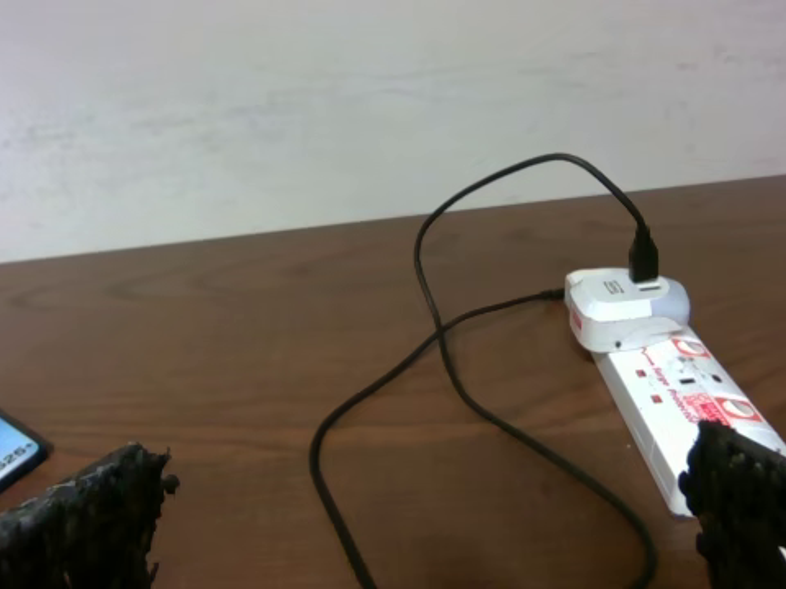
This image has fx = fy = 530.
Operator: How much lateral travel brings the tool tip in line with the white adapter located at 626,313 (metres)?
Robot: right by 0.130
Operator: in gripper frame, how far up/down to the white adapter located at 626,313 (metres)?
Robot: down by 0.073
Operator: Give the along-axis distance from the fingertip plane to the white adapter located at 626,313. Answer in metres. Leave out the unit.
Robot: 0.214
